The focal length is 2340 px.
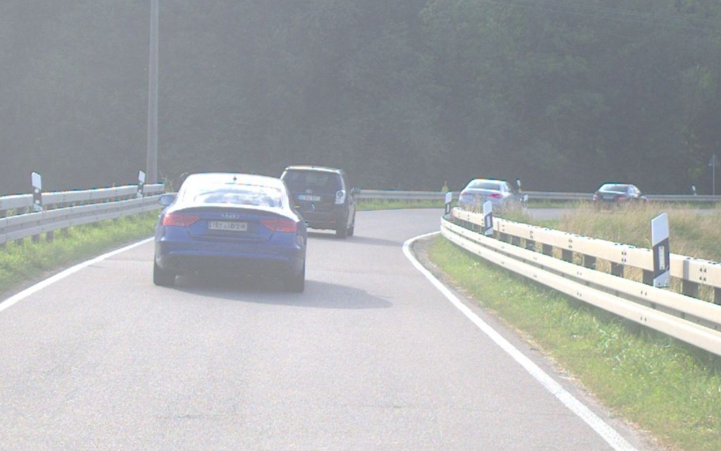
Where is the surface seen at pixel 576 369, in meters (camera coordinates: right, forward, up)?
(1.61, 17.40, -1.06)

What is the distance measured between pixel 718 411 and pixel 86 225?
24.0m

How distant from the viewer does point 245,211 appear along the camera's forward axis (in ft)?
87.5

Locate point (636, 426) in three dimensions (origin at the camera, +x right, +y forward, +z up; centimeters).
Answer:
(162, 1380, -118)

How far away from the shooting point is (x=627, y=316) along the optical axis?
68.0 ft

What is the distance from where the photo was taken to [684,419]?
13.7 m

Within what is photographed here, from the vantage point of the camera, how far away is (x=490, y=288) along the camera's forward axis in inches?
1116

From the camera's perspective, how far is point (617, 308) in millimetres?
21858

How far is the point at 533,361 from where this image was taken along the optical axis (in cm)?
1791

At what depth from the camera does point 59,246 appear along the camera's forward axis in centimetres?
3091

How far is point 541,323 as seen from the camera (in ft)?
73.4

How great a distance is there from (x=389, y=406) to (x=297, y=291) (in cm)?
1101

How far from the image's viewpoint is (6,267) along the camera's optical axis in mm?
26223

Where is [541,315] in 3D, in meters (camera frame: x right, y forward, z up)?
(1.79, 23.17, -0.88)
